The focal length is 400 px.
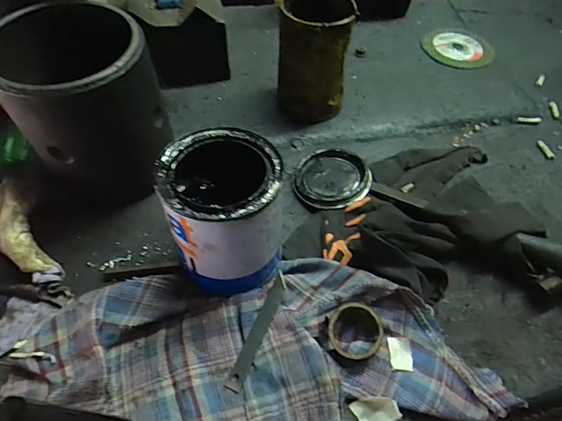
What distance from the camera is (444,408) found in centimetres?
25.9

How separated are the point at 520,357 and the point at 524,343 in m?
0.012

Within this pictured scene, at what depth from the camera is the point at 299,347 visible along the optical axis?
286 mm

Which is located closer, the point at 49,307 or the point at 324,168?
the point at 49,307

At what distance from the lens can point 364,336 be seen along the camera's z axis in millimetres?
300

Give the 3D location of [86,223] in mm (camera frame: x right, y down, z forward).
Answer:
(-171, 11, 363)

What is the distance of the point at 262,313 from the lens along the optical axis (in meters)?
0.307

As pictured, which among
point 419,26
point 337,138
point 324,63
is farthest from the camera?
point 419,26

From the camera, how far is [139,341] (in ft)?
1.004

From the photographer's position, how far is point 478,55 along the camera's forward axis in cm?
53.0

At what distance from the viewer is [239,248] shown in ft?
0.877

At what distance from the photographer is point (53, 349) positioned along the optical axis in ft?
0.961

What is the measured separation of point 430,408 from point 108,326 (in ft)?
0.773

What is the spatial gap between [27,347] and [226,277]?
0.486 feet

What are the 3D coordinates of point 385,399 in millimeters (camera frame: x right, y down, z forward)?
(71, 129, 266)

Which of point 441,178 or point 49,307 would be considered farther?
point 441,178

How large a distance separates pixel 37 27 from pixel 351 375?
0.357 metres

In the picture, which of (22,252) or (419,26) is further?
(419,26)

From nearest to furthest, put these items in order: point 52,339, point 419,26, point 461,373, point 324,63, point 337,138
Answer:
point 461,373 < point 52,339 < point 324,63 < point 337,138 < point 419,26

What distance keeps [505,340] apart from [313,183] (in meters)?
0.211

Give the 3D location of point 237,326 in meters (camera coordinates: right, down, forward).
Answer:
(-0.032, 0.089, 0.305)

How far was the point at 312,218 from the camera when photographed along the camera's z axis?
365 millimetres

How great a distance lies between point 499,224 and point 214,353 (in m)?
0.250
